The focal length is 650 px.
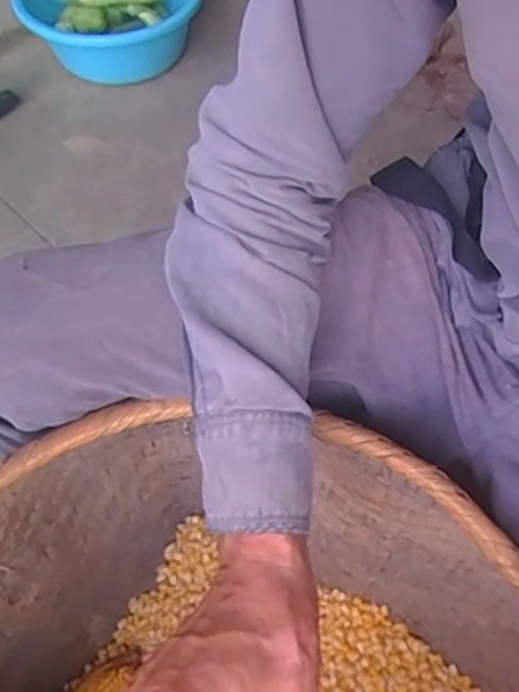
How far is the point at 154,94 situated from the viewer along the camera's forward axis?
130.5 centimetres

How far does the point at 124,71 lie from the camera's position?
1262 mm

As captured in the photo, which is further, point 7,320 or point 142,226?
point 142,226

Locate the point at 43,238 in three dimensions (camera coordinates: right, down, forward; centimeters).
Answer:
(-35.6, -17.9, 108.4)

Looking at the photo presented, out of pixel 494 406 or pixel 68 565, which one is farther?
pixel 68 565

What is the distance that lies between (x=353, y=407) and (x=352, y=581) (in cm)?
27.8

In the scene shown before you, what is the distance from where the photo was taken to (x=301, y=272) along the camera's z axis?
392 mm

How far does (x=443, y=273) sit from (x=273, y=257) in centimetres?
15.2

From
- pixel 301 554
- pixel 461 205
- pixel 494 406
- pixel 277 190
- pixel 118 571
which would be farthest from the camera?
pixel 118 571

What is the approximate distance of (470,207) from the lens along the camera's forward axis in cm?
46.6

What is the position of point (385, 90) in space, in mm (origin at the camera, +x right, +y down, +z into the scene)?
(66, -135, 335)

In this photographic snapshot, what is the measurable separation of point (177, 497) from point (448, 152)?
0.47 m

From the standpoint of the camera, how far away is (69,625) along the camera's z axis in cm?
67.7

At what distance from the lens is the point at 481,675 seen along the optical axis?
2.152 feet

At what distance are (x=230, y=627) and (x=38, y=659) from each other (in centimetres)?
44.2

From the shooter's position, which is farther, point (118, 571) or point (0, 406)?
point (118, 571)

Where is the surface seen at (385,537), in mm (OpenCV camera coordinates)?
(110, 166, 566)

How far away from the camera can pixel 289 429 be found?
36.0cm

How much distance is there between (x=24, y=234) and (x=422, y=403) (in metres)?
0.80

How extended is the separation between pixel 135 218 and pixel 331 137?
0.83 metres

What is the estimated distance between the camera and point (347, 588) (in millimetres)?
706

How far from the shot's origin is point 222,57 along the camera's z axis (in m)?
1.43

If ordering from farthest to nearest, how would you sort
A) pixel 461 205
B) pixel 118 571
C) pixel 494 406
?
pixel 118 571
pixel 461 205
pixel 494 406
